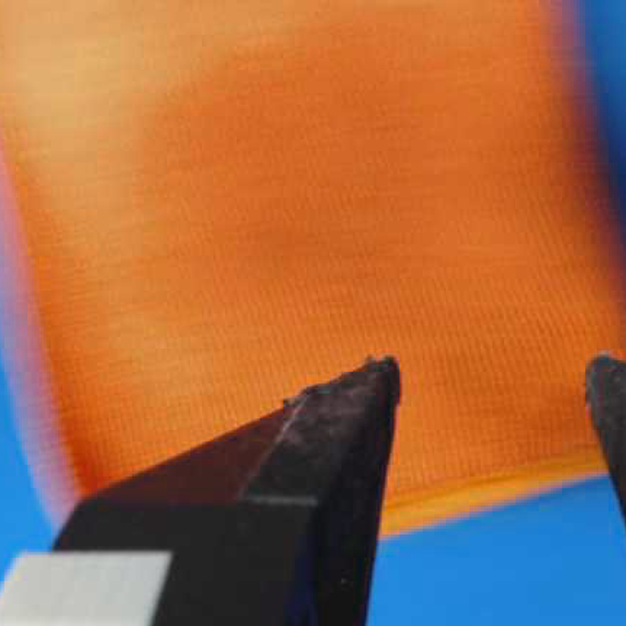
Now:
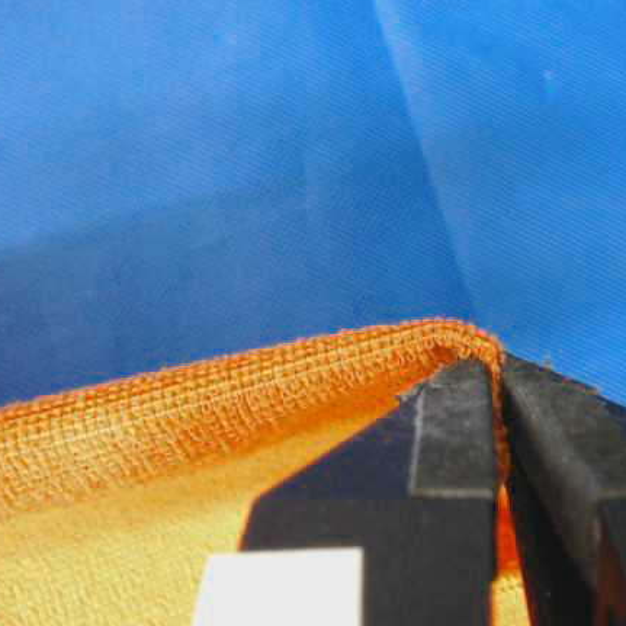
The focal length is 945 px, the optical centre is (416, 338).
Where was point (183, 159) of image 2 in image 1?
out of view
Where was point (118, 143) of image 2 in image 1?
out of view
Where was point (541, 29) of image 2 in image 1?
out of view
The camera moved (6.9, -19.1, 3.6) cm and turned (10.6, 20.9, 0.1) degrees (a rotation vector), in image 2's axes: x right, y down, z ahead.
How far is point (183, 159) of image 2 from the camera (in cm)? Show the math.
Same point in image 1: out of view, so can't triangulate
Estimated depth: about 23.5 cm
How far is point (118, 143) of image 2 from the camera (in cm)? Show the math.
Same point in image 1: out of view, so can't triangulate
Estimated depth: about 23.3 cm
